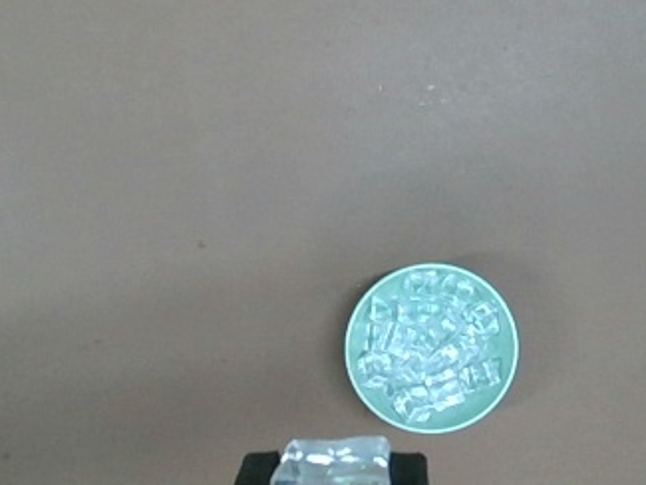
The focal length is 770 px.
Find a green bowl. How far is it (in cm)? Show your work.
Location: (501, 346)
Edge pixels: (344, 347), (517, 347)
Span in pixels = 517 − 344 = 173 px
Actual span ≈ 13.5 cm
Distance from the camera = focal length × actual span ÷ span in pixels = 770 × 13.5 ÷ 173 = 60.1 cm
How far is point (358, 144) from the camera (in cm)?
63.2
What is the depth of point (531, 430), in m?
0.651
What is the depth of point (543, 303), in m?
0.642
